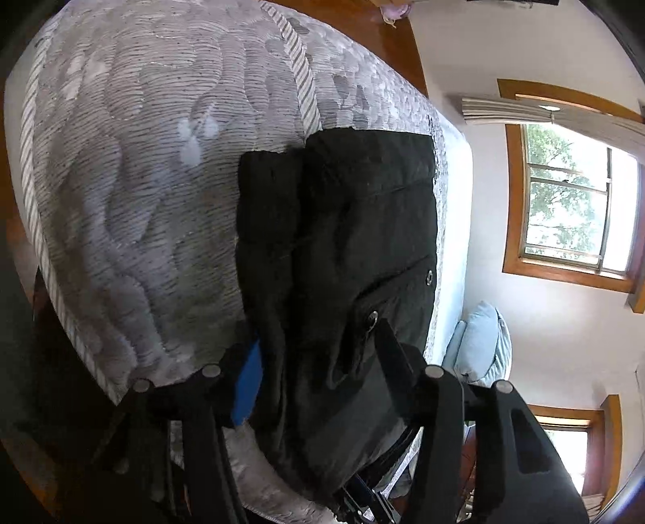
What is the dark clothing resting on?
It is lying on a grey quilted mattress with piped edges.
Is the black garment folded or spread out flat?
Folded
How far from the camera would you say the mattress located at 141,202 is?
9.5cm
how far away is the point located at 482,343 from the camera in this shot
124.0cm
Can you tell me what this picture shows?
A wide-angle, sideways view of a room where a black gripper reaches toward a dark piece of clothing on a quilted grey mattress, with wood-framed windows in the background.
